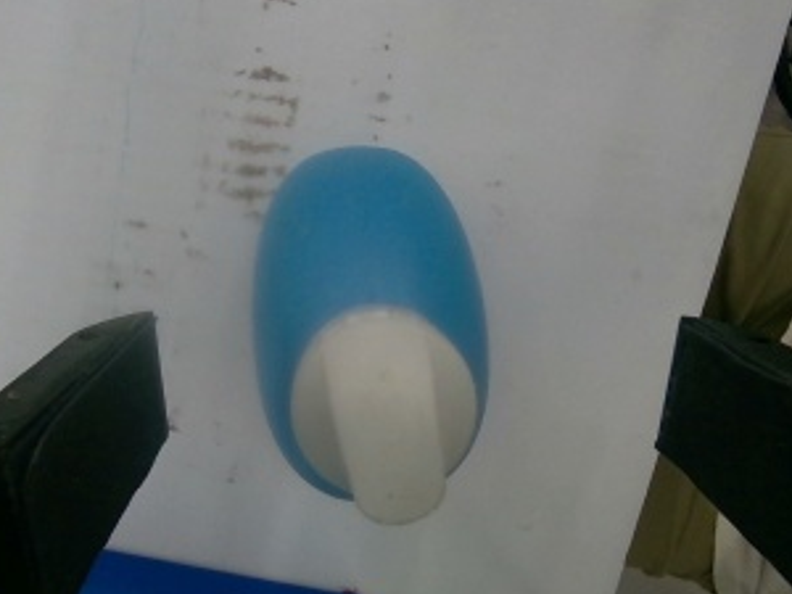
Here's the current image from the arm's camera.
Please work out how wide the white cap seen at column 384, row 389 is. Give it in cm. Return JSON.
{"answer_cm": 3.3}
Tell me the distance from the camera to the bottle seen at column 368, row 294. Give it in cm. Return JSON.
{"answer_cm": 11.3}
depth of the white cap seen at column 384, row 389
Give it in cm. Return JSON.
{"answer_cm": 9.4}
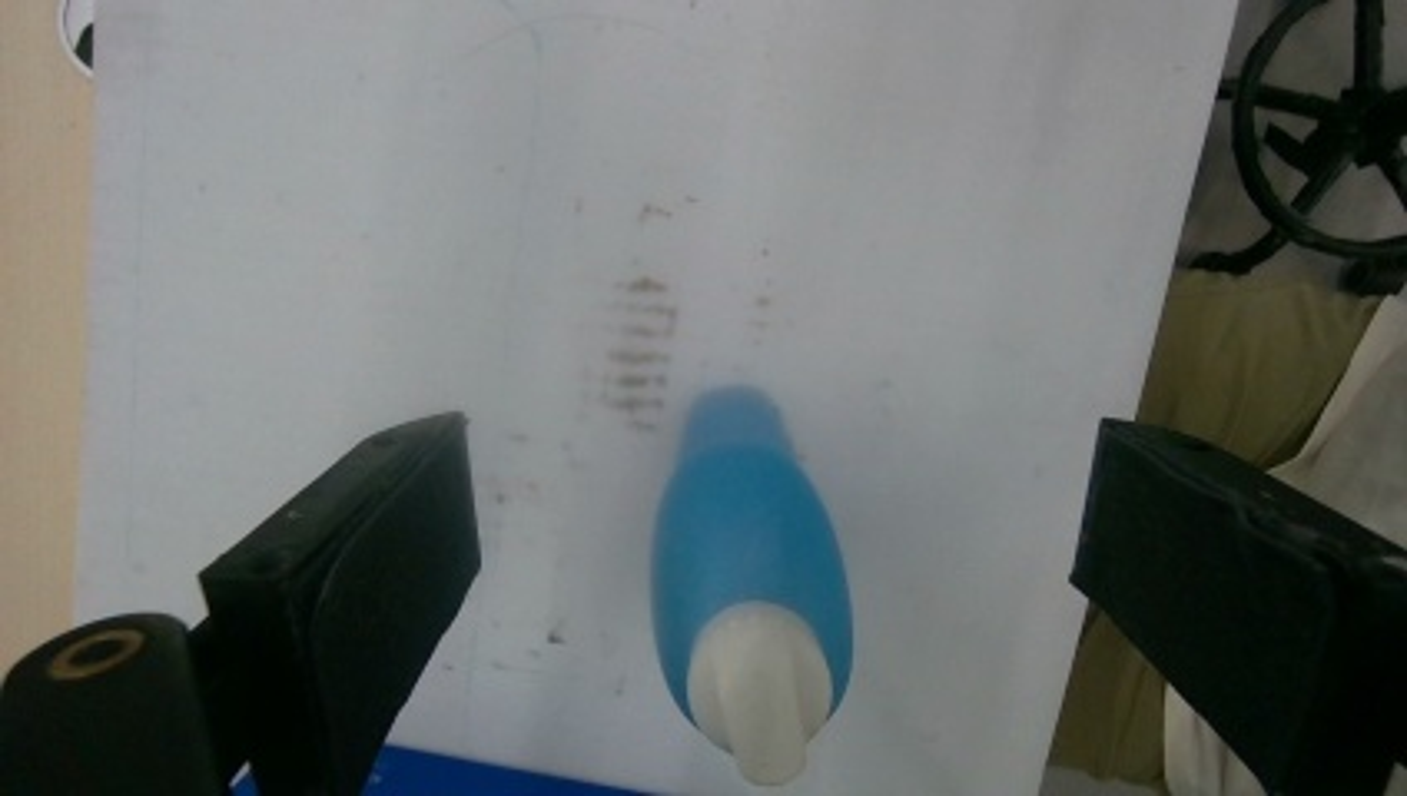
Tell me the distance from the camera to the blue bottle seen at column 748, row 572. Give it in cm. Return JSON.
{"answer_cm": 18.3}
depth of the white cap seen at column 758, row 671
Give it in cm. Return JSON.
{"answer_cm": 15.8}
